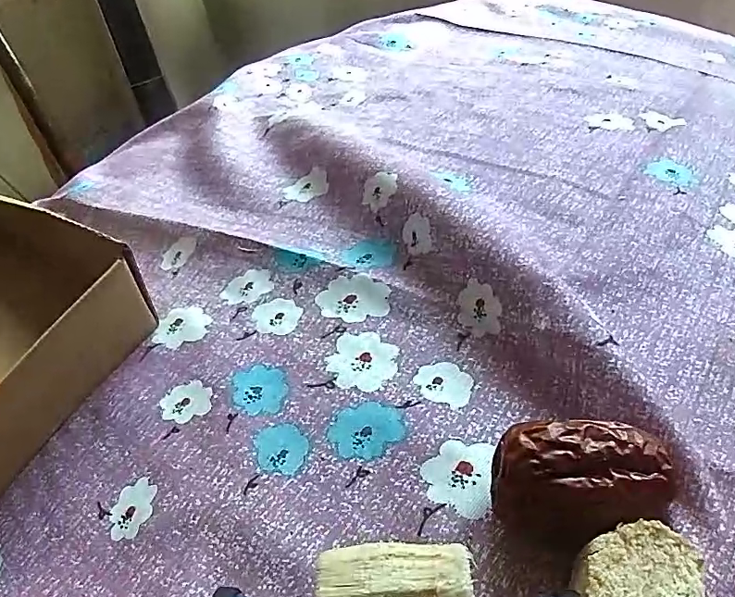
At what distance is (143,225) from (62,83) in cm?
187.2

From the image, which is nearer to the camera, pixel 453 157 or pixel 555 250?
pixel 555 250

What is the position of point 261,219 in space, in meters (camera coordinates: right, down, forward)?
(-0.049, -0.038, 0.261)

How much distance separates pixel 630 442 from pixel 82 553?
0.514ft

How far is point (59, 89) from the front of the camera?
1.70m

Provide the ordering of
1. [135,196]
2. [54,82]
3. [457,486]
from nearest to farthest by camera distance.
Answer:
1. [457,486]
2. [135,196]
3. [54,82]

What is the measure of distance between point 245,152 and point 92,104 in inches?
73.90

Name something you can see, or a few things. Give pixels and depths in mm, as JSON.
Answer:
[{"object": "date", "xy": [585, 474], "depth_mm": 113}, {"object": "flowered cloth", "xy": [589, 227], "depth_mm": 213}, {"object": "round pale chunk", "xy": [637, 582], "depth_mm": 96}]

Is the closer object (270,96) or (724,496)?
(724,496)

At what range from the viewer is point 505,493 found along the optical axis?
118 millimetres

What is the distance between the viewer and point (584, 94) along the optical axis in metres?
0.32

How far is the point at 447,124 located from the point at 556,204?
0.330 feet

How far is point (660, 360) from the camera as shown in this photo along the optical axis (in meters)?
0.16

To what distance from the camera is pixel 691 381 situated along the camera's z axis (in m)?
0.15

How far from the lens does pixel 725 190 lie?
22.6 centimetres

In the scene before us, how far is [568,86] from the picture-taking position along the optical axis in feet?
1.09

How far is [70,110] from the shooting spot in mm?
1763

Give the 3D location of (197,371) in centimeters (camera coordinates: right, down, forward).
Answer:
(-6.0, 2.4, 19.3)
